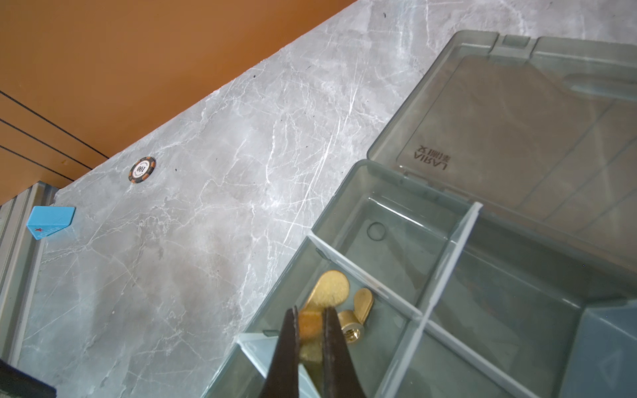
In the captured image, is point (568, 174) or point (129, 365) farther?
point (129, 365)

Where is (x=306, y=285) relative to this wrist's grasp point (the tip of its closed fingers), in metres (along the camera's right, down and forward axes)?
(-0.003, 0.015, 0.075)

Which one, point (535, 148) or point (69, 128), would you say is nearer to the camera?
point (535, 148)

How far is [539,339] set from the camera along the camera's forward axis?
128mm

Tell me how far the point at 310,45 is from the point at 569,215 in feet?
1.095

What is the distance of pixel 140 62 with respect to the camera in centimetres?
33.4

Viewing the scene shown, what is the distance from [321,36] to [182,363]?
399mm

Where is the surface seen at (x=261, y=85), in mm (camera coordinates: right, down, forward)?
(-71, -146, 322)

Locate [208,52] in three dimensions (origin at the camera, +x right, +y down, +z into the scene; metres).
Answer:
(-0.167, -0.213, 0.362)

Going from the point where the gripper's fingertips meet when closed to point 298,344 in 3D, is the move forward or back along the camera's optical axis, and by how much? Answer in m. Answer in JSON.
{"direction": "back", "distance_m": 0.020}

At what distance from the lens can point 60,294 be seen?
249 millimetres

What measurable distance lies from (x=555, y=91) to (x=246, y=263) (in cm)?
30.7

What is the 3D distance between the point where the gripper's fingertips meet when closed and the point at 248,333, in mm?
56

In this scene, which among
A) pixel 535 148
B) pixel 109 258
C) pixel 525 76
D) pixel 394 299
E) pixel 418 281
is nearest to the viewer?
pixel 394 299

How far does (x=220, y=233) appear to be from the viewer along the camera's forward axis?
0.742 feet

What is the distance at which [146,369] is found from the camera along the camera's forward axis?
7.31 inches

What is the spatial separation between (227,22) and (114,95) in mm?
205

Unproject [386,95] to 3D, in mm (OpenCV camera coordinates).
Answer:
(84, -102, 248)

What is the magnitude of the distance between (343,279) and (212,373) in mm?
149

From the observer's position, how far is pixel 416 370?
13.7 cm

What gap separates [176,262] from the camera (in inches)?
8.85

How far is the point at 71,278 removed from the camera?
0.256 metres

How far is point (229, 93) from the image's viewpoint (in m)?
0.334

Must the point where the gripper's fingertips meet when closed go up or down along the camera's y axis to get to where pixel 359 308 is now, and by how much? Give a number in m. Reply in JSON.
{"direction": "down", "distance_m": 0.022}

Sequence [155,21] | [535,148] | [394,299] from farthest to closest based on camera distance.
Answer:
[155,21] > [535,148] > [394,299]

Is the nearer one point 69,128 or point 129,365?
point 129,365

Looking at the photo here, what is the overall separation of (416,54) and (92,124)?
1.605 ft
